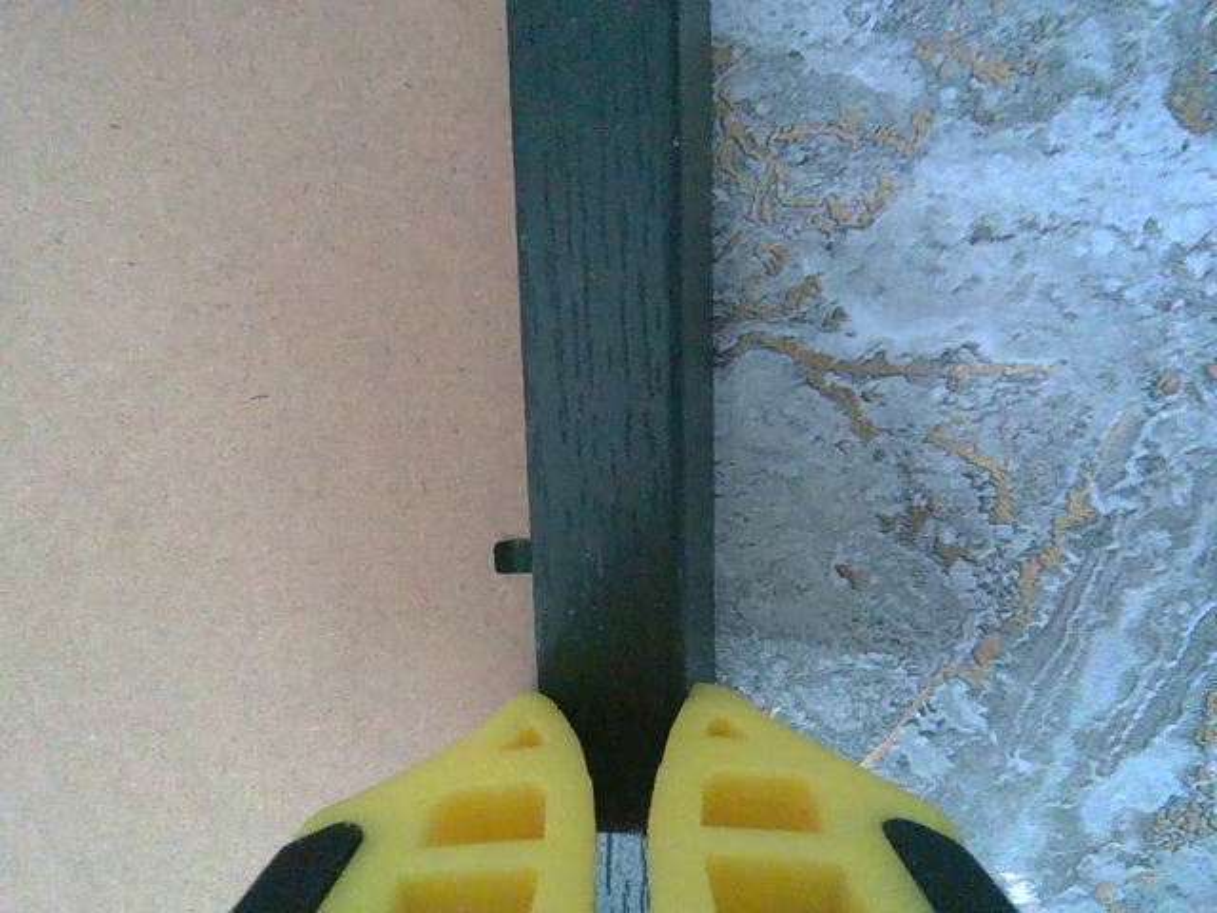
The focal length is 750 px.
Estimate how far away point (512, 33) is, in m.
0.08
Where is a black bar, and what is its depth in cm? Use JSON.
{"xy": [611, 75], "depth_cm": 8.2}
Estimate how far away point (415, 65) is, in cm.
10.7
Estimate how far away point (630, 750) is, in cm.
9.3
